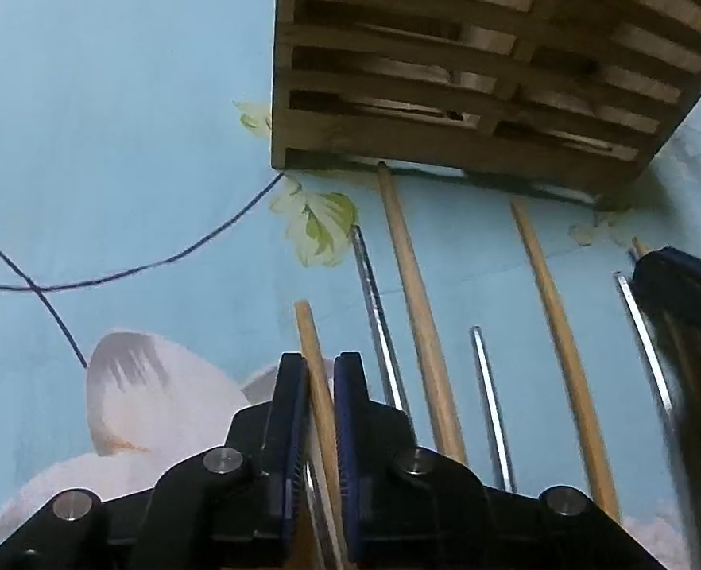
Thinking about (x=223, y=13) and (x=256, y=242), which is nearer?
(x=256, y=242)

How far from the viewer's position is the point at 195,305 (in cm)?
13.3

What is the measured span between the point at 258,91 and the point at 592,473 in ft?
0.588

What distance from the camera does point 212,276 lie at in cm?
13.8

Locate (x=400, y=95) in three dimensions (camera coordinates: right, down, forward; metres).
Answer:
(0.016, -0.055, 0.137)

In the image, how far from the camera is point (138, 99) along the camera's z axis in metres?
0.165

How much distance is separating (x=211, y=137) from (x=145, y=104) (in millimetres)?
32

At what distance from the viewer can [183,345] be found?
0.127 m

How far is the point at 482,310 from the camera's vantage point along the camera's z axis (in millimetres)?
149

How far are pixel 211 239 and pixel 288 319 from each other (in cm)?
3.5

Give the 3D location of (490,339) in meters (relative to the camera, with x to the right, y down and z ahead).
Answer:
(0.043, 0.017, 0.145)

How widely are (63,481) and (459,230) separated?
0.467 feet

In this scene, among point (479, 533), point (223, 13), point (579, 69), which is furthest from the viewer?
point (223, 13)

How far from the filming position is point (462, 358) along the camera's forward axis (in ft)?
0.462

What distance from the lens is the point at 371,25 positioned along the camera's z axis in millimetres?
115

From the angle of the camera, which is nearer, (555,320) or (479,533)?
(479,533)

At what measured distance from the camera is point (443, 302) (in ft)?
0.487
